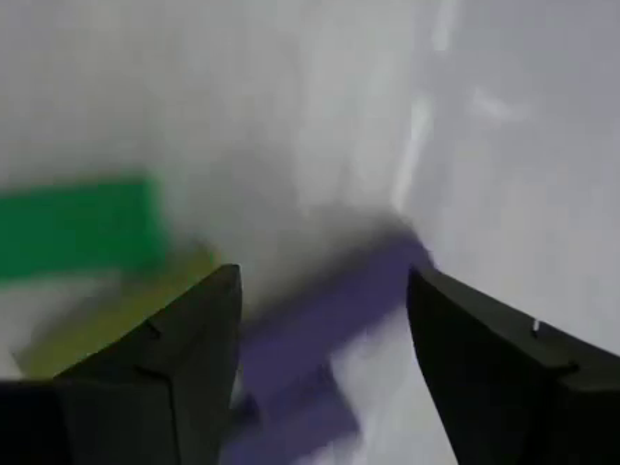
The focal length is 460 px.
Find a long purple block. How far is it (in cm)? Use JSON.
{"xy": [337, 308], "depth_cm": 14.9}
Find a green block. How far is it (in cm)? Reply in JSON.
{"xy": [79, 227], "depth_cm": 14.3}
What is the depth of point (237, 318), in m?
0.096
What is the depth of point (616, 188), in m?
0.169
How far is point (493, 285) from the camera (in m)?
0.169
